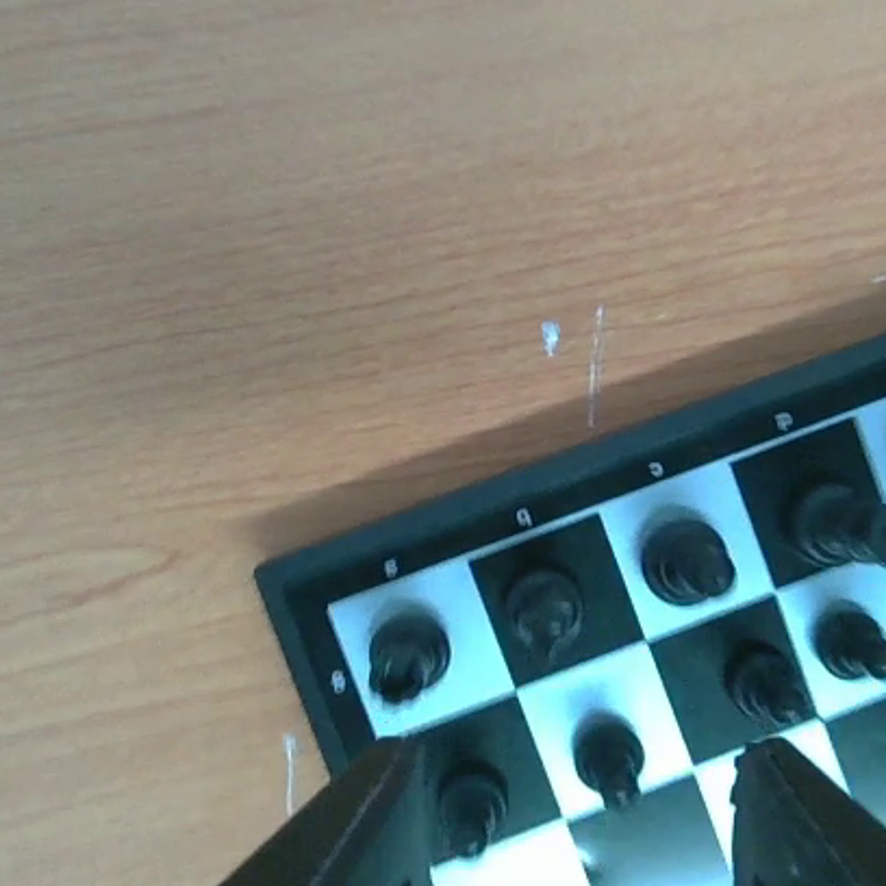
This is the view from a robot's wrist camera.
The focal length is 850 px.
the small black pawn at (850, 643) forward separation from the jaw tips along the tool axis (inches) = 3.3
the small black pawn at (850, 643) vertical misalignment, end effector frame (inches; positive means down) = 1.5
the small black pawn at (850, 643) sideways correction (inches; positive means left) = -2.3
